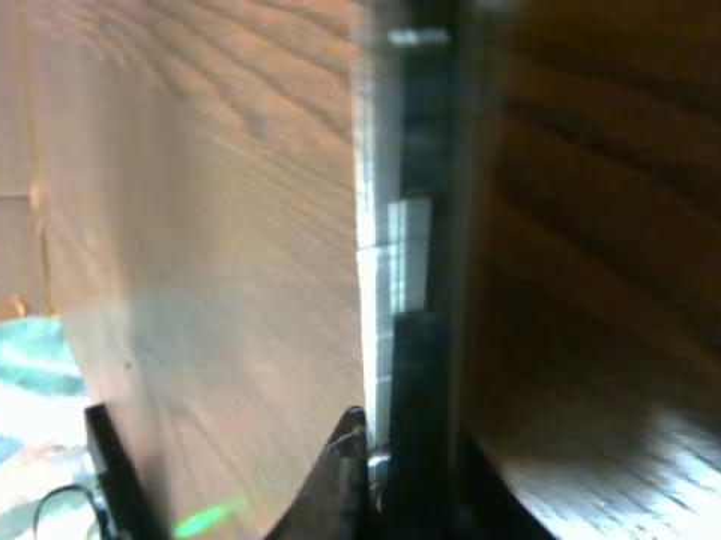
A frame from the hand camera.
How much more remote from the camera is the point at x=329, y=270 than the point at x=406, y=518 (millimeters)?
100
How much more remote from the camera is the point at x=476, y=300 than the point at x=643, y=492 (millimeters)?
25
How much more remote from the camera is the point at x=131, y=167 than the point at x=488, y=207 (millimeters)?
233
